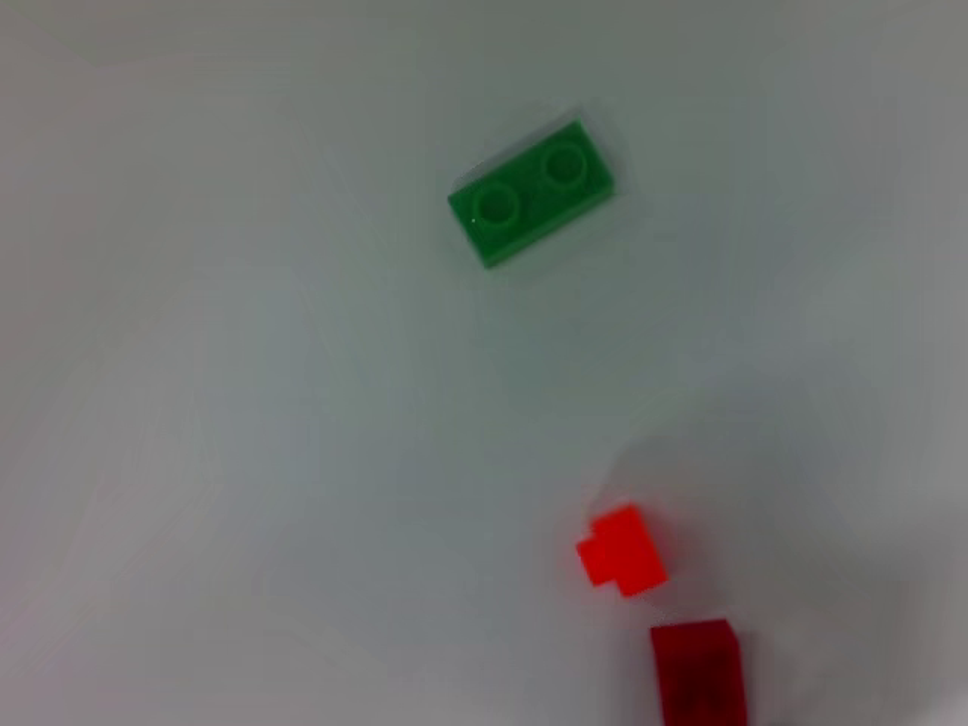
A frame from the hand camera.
Q1. Tell me whether the green block @ x=560, y=177 needs to go down or up in the image to reach the red block @ x=698, y=654.
A1. down

Q2. Looking at this image, is the green block @ x=560, y=177 narrow enough for a gripper whose fingers open to 30 millimeters?
A2. Yep

Q3. what sideways direction should the red block @ x=698, y=654 move in to be centred in the image horizontally?
A3. left

